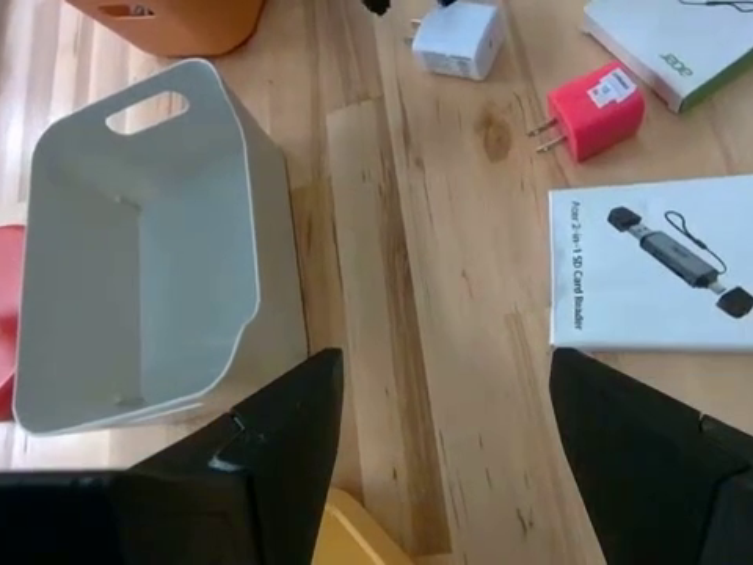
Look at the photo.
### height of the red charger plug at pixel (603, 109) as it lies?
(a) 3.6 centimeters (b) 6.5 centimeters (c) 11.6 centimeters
(a)

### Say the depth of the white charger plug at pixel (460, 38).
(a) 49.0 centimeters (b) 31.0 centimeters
(b)

